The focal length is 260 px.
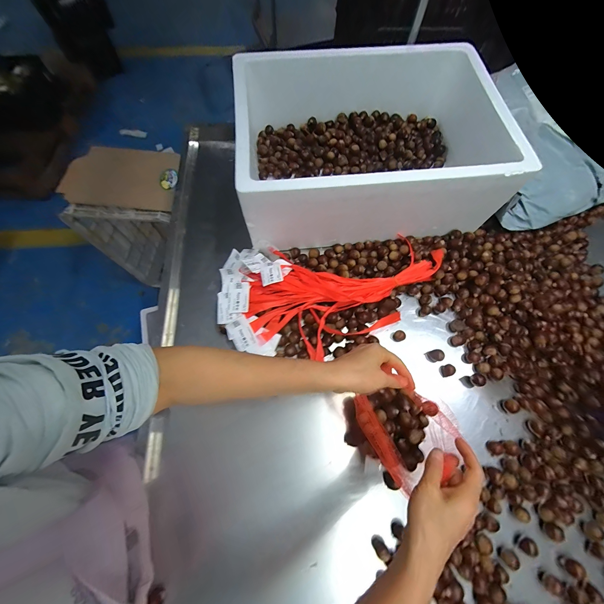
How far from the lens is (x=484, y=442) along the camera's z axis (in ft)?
1.471

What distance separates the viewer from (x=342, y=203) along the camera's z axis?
0.452 metres

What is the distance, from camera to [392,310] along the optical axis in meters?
0.514

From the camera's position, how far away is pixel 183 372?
0.293 metres

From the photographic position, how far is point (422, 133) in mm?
636

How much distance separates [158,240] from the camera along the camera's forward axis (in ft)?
4.806

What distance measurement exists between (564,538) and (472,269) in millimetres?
448

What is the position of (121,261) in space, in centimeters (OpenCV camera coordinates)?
(-82.5, -18.5, 118.4)

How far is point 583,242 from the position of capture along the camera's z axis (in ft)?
1.873

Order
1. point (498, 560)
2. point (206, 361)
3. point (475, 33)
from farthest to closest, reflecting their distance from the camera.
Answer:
point (475, 33) > point (498, 560) > point (206, 361)

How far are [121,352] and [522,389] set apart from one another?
62.3 cm

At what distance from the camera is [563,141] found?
0.573 m

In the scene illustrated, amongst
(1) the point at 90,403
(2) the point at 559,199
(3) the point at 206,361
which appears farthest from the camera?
(2) the point at 559,199

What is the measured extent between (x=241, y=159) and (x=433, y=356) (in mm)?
491

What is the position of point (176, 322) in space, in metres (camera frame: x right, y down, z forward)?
(-0.256, 0.041, 0.529)

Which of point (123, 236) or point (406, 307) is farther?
point (123, 236)

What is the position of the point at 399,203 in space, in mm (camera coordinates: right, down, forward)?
(177, -178, 469)

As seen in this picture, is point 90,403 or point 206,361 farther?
point 206,361

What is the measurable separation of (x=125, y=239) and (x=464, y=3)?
1820 millimetres

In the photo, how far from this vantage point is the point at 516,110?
1.911ft

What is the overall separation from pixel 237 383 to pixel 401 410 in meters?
0.251

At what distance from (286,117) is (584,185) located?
0.672 metres

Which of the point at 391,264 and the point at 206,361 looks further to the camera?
the point at 391,264
